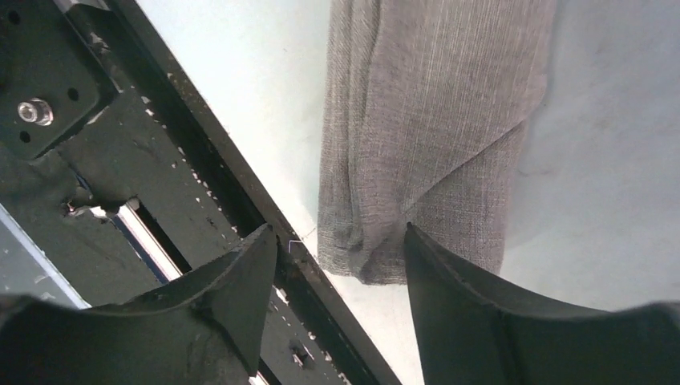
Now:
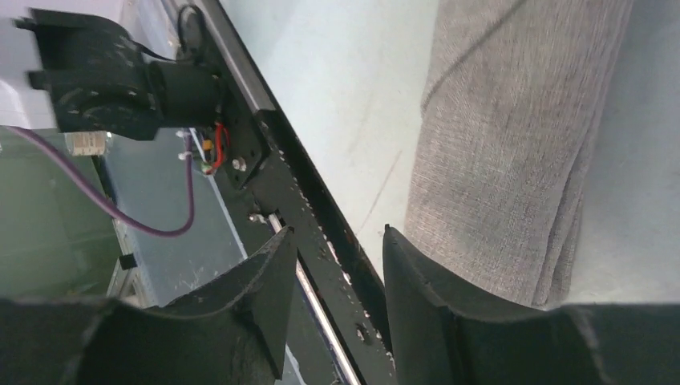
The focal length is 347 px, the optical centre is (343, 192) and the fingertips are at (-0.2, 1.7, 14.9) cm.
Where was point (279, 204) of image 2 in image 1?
[140, 187]
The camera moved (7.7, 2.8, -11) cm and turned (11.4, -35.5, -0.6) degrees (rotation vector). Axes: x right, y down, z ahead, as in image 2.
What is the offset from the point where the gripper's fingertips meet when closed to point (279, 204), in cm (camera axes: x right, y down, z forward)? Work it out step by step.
Same point in image 1: (140, 187)
Lens distortion: small
Corrected for the turn = (140, 187) rotated by (-11.4, 35.5, 0.6) degrees = (374, 254)
Parallax in x = 374 − 279 = 95 px
Pixels from centre = 374 − 343 = 31 px
Depth = (focal length × move right − pixels from centre × move ahead) ÷ parallax = (347 × 7.7 − 31 × (-11)) ÷ 95 = (2671.9 − (-341)) ÷ 95 = 3012.9 ÷ 95 = 31.7 cm
Right of the camera = (x − centre x) × depth ÷ focal length = (279 − 343) × 31.7 ÷ 347 = -5.8 cm
Down from the camera = (y − centre y) × depth ÷ focal length = (204 − 192) × 31.7 ÷ 347 = 1.1 cm
From the fingertips = (right, down, depth) − fingertips = (-5.8, 1.1, 31.7) − (-0.2, 1.7, 14.9) = (-5.6, -0.6, 16.8) cm
Between the fingers? no
